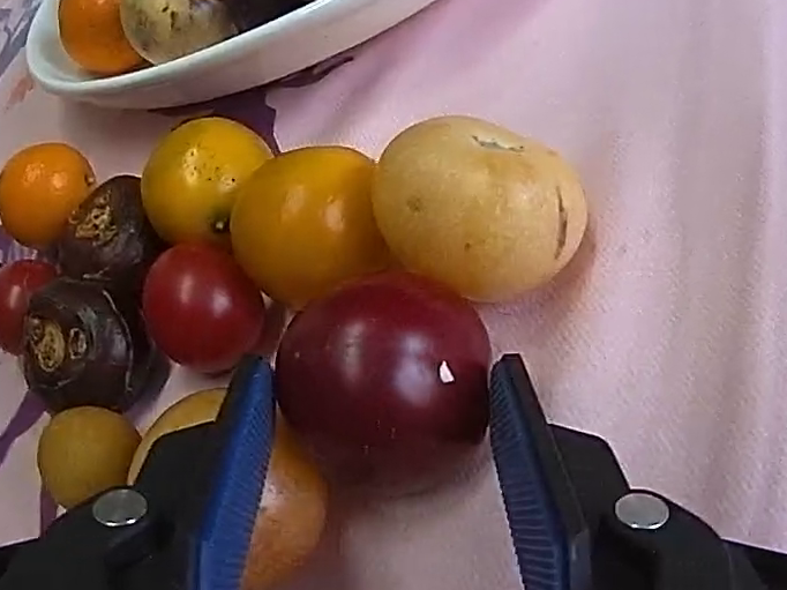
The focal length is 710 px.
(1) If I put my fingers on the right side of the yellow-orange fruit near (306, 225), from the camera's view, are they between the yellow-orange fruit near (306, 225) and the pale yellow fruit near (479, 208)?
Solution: Yes.
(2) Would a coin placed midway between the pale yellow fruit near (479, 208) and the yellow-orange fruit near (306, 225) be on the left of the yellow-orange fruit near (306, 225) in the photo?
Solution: No.
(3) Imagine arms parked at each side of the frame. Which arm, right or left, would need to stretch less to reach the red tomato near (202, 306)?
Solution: Left.
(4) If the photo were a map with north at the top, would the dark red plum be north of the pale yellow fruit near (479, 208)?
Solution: No.
